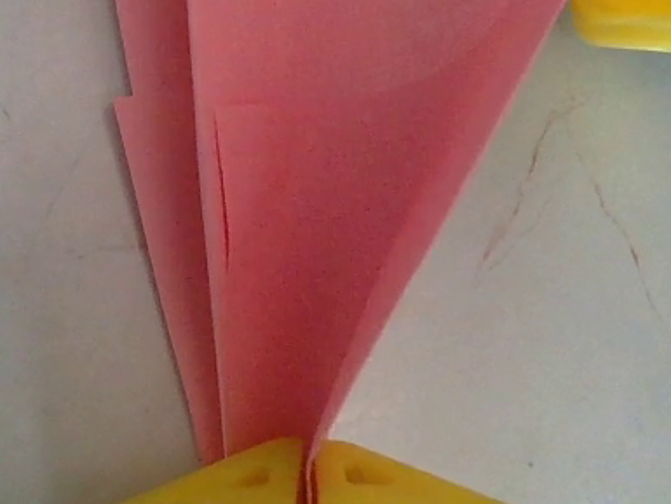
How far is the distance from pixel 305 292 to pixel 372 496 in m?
0.033

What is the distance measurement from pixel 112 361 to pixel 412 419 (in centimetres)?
4.9

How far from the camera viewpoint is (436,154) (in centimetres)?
11.6

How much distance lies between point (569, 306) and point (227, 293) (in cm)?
7.3

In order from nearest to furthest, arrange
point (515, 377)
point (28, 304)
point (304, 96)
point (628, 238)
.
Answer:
point (28, 304), point (304, 96), point (515, 377), point (628, 238)

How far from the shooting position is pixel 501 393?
4.83 inches

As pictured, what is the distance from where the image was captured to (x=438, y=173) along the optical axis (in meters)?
0.116

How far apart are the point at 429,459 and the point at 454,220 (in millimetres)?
40

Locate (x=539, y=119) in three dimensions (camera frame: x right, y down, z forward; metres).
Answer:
(0.039, -0.026, 0.134)

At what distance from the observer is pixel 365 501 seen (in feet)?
0.243

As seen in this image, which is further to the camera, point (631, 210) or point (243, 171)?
point (631, 210)

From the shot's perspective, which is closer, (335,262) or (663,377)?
(335,262)

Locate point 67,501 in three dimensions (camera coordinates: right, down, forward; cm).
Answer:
(-3.2, 3.0, 8.0)

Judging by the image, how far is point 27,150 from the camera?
3.16 inches

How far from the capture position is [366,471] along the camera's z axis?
8.3 cm

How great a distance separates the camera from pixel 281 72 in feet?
0.327

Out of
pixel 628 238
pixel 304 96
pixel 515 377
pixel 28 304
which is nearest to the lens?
pixel 28 304

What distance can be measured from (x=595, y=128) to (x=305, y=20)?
72 mm

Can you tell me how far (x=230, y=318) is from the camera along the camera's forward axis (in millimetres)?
92

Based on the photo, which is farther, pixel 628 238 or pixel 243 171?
pixel 628 238

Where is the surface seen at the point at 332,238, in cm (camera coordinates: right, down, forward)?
(-0.1, -0.2, 10.3)

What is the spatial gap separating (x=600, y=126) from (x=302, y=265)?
8.1 centimetres

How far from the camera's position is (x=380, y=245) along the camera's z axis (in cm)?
10.8
